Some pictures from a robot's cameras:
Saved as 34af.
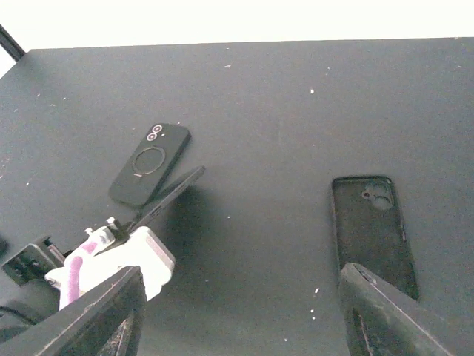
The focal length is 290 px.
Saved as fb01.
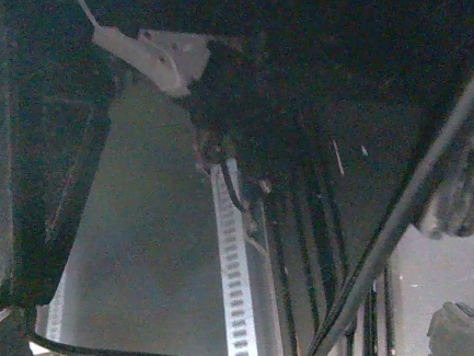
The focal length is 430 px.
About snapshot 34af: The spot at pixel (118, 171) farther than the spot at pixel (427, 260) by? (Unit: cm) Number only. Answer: 16.6
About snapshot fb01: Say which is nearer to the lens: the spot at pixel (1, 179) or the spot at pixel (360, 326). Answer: spot at pixel (1, 179)
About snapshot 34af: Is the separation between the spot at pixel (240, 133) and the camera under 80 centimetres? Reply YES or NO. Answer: YES
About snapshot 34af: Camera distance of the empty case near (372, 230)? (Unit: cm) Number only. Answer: 32.4
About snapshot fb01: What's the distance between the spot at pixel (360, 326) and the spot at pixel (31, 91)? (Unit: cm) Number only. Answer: 45.2
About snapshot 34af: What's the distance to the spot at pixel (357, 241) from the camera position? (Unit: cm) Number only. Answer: 32.1
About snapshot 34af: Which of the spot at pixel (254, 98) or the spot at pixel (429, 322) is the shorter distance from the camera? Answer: spot at pixel (429, 322)
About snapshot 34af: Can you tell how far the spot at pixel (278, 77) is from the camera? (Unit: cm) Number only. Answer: 50.5
